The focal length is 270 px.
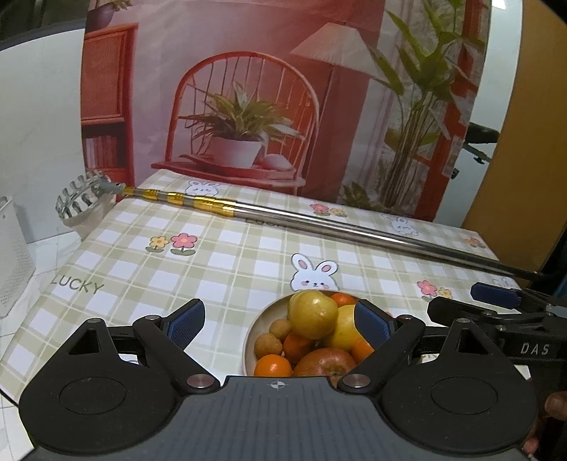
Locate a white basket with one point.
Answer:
(11, 255)

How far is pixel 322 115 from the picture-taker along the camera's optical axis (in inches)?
24.82

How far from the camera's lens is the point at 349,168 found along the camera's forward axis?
720 mm

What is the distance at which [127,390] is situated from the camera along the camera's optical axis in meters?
0.050

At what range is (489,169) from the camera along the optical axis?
1.822 ft

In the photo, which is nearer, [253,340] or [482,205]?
[253,340]

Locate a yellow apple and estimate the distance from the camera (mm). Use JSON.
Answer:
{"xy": [313, 314], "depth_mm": 224}

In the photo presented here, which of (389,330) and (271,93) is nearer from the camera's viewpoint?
(389,330)

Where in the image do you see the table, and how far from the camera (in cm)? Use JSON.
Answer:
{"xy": [142, 255], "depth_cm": 33.7}

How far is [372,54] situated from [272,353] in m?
0.697

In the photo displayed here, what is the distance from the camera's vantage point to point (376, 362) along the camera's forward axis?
68mm

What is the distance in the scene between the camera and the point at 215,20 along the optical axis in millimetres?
468

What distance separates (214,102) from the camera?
60.0cm

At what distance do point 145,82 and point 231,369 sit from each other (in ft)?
2.261

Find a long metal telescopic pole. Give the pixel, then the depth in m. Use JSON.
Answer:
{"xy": [319, 223], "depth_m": 0.447}

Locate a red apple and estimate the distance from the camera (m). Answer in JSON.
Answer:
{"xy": [324, 362], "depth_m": 0.198}

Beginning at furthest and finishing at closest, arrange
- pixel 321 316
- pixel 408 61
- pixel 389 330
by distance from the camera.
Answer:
pixel 408 61 → pixel 321 316 → pixel 389 330

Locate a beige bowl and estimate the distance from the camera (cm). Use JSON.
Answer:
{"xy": [249, 340], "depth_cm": 24.3}

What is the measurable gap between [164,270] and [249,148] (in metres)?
0.461

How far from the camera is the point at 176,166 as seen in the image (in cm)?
69.8

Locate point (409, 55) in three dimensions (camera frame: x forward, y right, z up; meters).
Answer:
(0.521, 0.354, 0.493)

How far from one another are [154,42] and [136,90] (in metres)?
0.141

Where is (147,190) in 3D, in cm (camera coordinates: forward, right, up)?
(45.2, -24.6, 9.1)
